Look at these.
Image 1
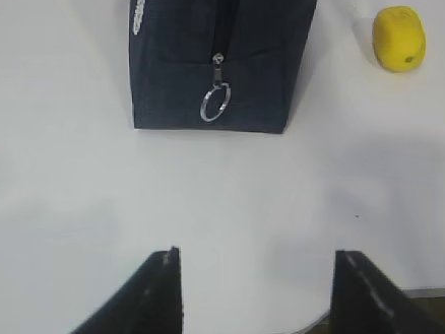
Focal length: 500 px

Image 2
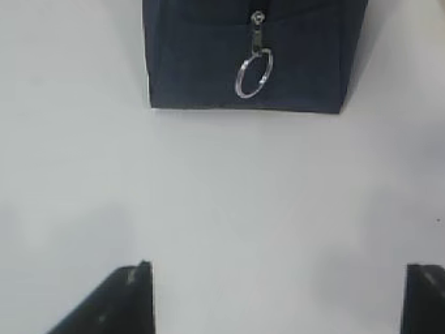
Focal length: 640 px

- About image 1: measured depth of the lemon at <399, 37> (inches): 18
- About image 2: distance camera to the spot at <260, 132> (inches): 17
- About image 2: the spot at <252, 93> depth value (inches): 16
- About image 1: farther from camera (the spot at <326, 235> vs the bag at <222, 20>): spot at <326, 235>
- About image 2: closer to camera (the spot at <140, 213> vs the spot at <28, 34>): spot at <140, 213>
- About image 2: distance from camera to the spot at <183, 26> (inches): 14
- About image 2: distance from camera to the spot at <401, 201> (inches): 15
